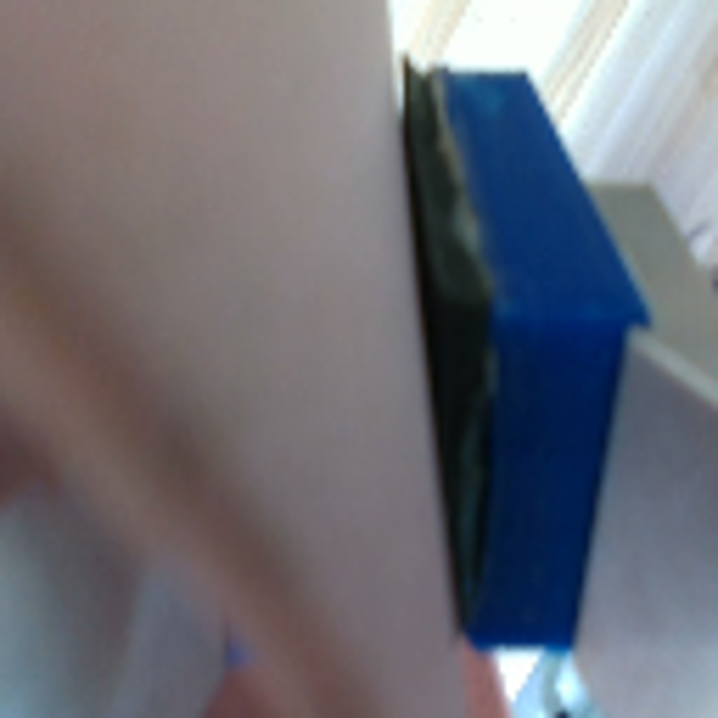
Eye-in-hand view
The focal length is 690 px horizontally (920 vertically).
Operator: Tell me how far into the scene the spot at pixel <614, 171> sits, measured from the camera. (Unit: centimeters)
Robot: 54.2 cm
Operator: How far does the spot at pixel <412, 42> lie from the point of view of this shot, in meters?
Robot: 0.483 m
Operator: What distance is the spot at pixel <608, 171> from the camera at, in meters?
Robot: 0.541 m
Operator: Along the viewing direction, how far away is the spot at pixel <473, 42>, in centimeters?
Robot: 49.3 cm
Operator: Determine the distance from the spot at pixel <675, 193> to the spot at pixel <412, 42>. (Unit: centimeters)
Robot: 23.8 cm
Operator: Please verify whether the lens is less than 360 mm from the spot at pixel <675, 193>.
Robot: nope
